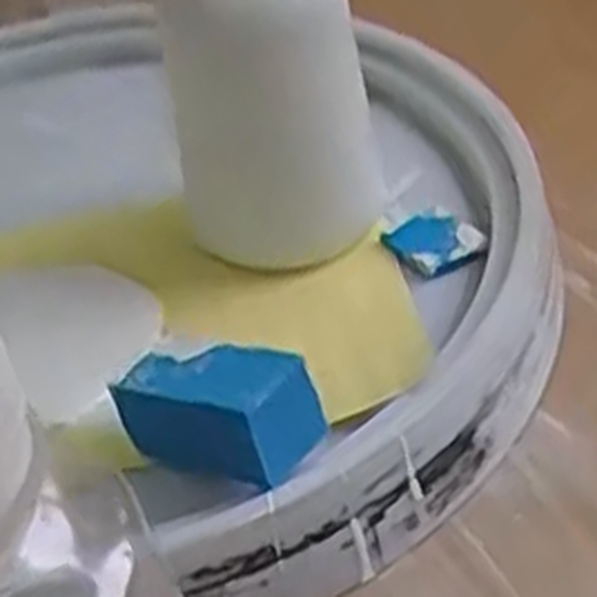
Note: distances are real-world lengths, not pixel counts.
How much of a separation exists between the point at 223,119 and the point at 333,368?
3.38 inches

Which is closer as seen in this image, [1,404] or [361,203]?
[1,404]

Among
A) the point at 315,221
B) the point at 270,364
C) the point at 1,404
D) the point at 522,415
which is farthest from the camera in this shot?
the point at 315,221

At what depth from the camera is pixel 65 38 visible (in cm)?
51.7

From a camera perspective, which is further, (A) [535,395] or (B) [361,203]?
(B) [361,203]

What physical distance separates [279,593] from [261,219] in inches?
4.98

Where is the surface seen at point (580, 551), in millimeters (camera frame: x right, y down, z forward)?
(74, 66, 326)

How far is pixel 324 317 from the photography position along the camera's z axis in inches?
15.90

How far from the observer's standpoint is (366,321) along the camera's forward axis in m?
0.40

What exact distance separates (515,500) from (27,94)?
284 mm

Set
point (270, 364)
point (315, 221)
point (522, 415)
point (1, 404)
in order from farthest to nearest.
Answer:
point (315, 221), point (522, 415), point (270, 364), point (1, 404)

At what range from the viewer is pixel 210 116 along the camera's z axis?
1.238ft

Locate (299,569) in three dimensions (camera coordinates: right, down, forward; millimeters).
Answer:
(0, 68, 317)

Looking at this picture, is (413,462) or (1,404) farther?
(413,462)

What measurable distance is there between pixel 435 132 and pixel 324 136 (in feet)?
0.31

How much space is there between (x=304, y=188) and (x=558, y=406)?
0.336 ft

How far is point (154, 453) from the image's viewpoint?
13.31 inches

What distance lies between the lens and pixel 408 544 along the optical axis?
0.33 m

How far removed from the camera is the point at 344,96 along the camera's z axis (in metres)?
0.39

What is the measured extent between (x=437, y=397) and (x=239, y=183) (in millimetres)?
103

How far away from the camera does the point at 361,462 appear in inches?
12.46

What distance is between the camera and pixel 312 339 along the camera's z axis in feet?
1.33

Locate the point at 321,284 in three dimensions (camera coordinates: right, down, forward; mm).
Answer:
(8, -5, 405)
